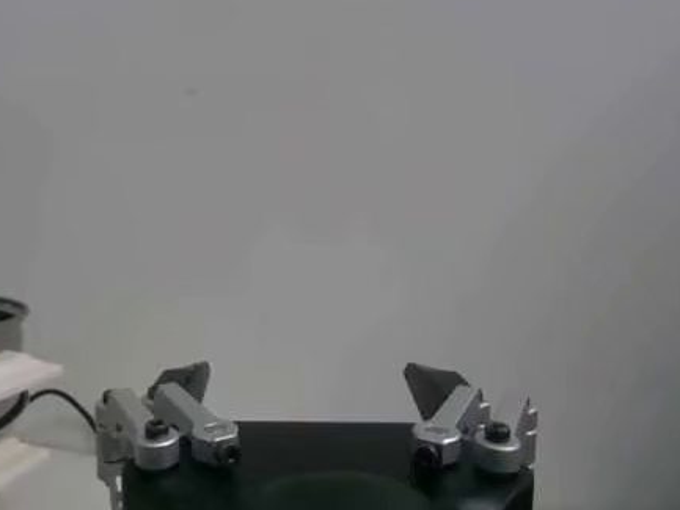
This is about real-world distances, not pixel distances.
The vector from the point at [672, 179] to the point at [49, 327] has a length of 74 centimetres.
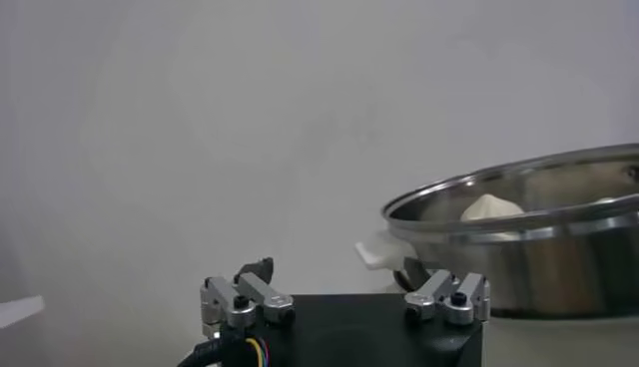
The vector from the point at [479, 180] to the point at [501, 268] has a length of 26 centimetres.
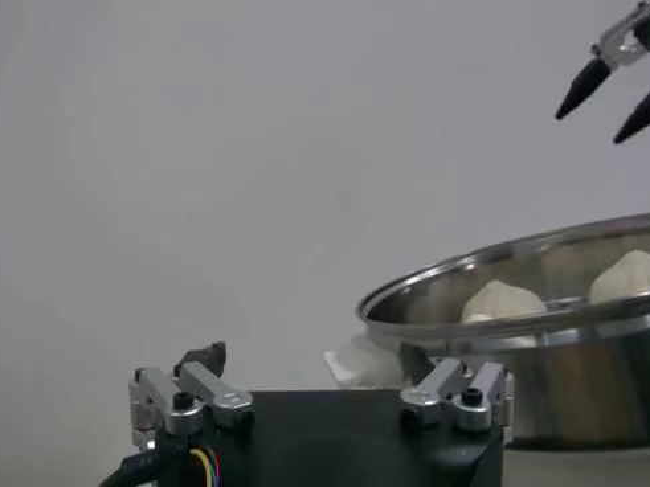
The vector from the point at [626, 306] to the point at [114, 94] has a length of 65 centimetres.
